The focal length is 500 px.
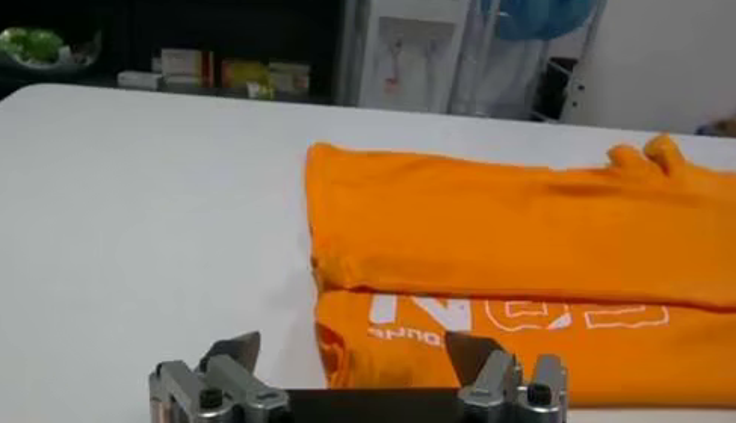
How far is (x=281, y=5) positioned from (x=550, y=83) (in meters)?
1.027

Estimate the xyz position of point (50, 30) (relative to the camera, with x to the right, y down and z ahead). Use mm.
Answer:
(-1111, -632, 1665)

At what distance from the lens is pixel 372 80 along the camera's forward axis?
156.6 centimetres

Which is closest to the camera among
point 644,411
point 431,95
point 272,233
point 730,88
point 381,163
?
point 644,411

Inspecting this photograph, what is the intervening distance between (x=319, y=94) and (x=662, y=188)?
1.419m

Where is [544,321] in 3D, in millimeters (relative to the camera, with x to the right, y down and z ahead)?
(106, 66, 305)

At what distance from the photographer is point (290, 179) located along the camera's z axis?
1.412ft

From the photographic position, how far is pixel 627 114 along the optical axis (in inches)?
84.03

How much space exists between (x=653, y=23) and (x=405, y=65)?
107.7cm

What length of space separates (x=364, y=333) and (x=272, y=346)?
1.97 inches

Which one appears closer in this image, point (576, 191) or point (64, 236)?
point (64, 236)

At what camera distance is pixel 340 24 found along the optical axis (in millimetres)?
1588

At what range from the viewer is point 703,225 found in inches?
17.93

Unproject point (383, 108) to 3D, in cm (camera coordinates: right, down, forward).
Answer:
(4.6, -33.4, 162.6)

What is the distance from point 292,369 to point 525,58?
1954mm

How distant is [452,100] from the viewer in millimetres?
1905

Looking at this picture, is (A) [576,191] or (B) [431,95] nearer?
(A) [576,191]

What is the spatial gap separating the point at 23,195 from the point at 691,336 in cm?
46.1

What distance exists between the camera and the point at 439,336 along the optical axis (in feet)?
0.915

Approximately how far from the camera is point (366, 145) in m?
0.519

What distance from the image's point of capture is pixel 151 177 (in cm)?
39.8

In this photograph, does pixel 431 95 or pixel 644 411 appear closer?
pixel 644 411

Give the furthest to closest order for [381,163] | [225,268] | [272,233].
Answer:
[381,163]
[272,233]
[225,268]
